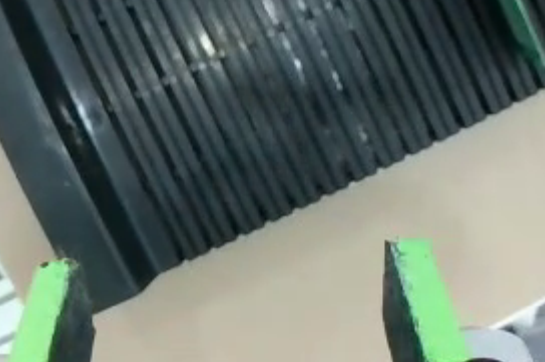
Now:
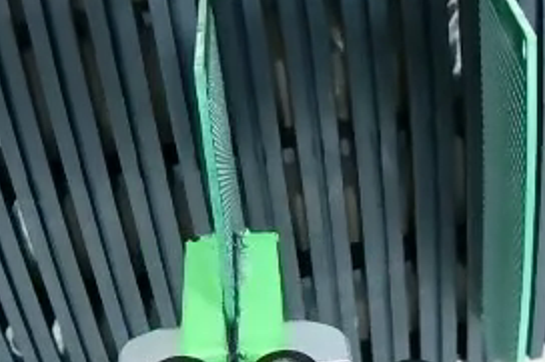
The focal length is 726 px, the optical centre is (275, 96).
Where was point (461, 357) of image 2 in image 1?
out of view
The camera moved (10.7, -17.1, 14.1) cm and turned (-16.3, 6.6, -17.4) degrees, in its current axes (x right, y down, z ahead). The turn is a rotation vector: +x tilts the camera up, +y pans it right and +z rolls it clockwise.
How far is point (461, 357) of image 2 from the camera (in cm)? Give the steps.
Same point in image 1: out of view, so can't triangulate
Depth by eye ≈ 23.0 cm
